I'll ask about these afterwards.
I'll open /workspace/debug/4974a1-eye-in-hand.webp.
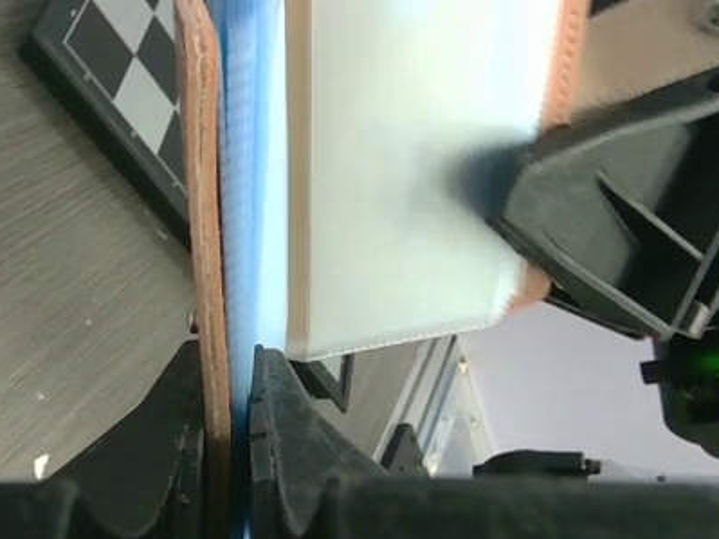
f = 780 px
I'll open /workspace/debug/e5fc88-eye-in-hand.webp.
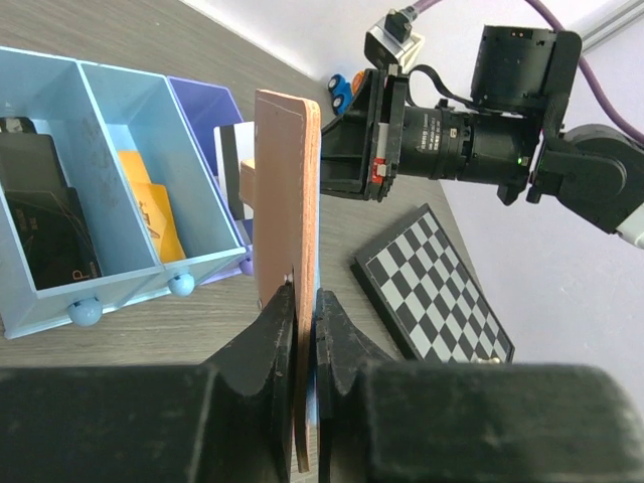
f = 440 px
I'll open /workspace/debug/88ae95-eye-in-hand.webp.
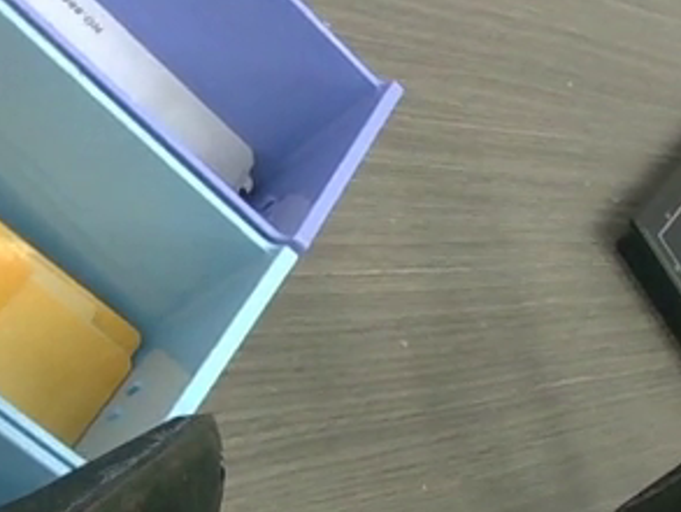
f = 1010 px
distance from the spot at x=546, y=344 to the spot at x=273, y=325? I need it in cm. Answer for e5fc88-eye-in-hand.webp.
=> 83.8 cm
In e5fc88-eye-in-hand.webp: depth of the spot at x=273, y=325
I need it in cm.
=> 10.6 cm
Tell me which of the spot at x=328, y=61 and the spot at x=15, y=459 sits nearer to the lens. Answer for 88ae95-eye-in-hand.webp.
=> The spot at x=15, y=459
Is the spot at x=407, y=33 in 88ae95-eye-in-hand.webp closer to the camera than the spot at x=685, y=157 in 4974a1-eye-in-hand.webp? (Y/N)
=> N
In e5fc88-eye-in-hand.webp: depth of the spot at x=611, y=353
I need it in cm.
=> 74.1 cm
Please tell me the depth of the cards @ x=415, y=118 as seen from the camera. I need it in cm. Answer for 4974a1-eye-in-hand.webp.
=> 15.9 cm
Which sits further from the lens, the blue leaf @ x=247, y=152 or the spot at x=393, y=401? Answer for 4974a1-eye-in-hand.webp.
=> The spot at x=393, y=401
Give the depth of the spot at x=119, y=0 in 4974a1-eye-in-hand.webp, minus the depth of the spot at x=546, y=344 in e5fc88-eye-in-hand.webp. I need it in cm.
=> -44.5 cm
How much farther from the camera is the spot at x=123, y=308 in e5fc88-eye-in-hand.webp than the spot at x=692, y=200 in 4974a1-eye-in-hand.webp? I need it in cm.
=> 10.5 cm
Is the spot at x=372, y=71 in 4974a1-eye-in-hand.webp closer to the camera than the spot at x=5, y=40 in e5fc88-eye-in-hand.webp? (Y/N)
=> Y
